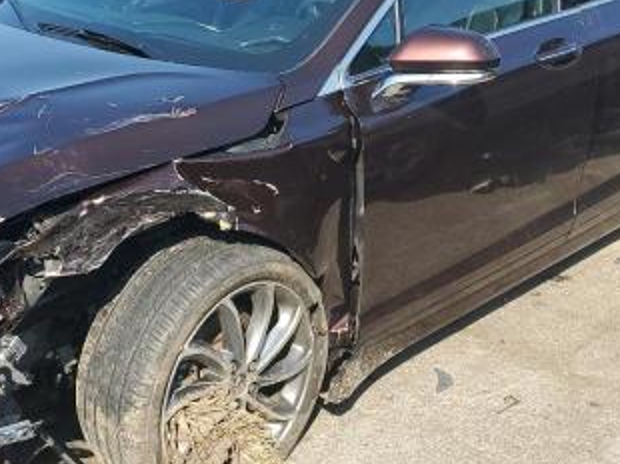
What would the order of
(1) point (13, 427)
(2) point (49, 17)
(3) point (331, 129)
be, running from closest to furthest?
(1) point (13, 427) → (3) point (331, 129) → (2) point (49, 17)

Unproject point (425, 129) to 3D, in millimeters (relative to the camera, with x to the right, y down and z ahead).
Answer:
(352, -320, 3299)

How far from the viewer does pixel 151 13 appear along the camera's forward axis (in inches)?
137

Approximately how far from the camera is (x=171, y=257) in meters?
2.80

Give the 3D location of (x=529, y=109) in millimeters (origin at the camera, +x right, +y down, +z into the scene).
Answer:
(743, -424, 3693)

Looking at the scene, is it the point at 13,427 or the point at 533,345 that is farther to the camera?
the point at 533,345

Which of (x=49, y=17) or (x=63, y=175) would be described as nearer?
(x=63, y=175)

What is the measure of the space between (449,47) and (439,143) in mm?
391

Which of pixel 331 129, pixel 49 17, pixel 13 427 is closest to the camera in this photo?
pixel 13 427

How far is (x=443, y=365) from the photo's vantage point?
3945mm

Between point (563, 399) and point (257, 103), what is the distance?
5.33ft

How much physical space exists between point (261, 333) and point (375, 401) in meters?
0.78

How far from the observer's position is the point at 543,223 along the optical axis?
402 cm

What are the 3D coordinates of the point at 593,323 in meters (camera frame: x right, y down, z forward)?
(1.11, 0.36, 4.36)

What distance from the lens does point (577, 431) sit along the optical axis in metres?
3.61

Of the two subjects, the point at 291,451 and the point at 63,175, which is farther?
the point at 291,451

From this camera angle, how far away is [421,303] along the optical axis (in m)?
3.57

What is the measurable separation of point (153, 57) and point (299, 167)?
1.98 ft

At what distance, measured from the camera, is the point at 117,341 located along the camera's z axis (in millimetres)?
2689

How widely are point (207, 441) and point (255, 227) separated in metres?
0.61

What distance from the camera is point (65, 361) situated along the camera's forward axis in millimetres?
2810

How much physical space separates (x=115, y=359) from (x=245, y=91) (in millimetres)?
828

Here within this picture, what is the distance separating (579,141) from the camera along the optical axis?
3996 millimetres
